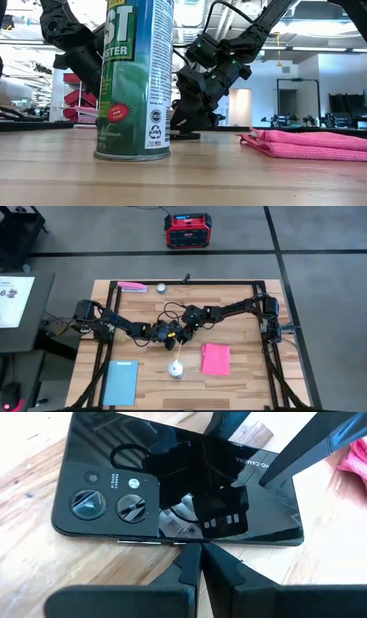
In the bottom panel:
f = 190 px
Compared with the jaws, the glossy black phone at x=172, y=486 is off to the left.
